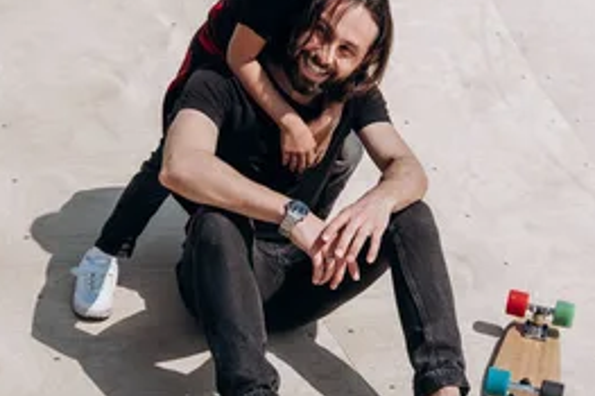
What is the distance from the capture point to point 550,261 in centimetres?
382

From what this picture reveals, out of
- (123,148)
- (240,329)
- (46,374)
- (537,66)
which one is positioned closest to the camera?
(240,329)

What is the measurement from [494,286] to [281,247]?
1081 mm

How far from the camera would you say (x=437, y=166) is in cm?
424

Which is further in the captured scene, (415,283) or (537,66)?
(537,66)

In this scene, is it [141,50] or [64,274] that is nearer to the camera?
[64,274]

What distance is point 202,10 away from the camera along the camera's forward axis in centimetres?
465

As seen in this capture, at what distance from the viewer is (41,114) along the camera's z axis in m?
3.98

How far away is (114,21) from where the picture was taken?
4468 millimetres

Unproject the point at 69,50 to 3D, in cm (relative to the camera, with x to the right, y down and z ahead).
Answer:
(-94, -61, 427)

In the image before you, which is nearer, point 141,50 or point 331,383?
point 331,383

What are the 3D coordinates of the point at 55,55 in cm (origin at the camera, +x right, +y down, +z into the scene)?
(-99, -58, 424)

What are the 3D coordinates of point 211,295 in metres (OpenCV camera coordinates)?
(-0.21, 0.24, 2.49)

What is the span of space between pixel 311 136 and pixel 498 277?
1.29 m

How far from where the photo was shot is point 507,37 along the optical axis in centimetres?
510

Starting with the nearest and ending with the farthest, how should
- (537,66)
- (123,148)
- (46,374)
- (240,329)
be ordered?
1. (240,329)
2. (46,374)
3. (123,148)
4. (537,66)

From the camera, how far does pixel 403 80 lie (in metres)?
4.64

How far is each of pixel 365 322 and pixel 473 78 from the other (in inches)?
72.0

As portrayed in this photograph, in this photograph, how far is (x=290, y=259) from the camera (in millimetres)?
2890

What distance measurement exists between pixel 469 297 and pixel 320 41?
131cm

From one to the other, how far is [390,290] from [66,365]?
120 cm

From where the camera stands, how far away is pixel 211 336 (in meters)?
2.48

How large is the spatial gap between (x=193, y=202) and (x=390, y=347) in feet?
3.06
